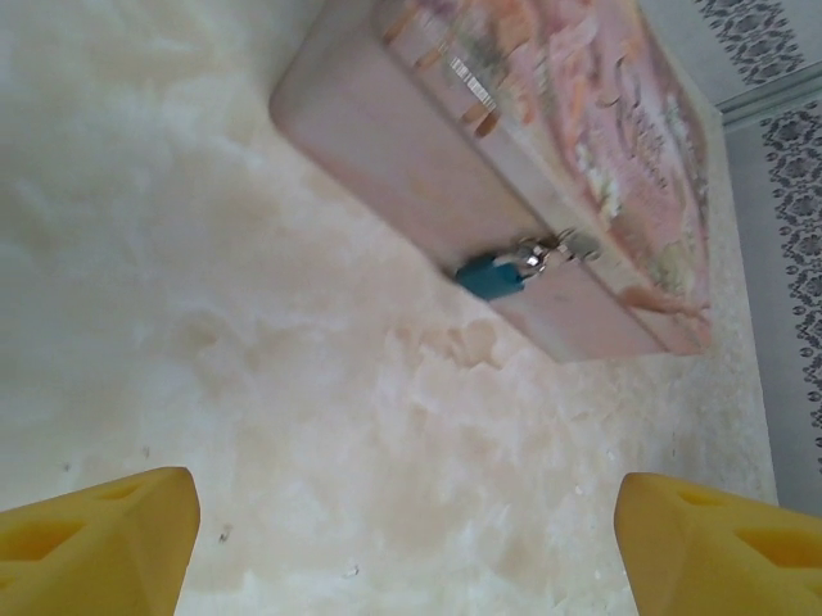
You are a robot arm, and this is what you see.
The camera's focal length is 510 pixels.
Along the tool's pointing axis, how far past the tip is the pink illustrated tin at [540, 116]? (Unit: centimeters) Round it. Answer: 13 cm.
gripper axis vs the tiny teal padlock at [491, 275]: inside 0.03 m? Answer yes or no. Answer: No.
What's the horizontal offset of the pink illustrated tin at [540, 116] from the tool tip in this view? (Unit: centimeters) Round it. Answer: Right: 5 cm.
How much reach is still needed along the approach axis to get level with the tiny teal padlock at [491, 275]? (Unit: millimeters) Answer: 150 mm.
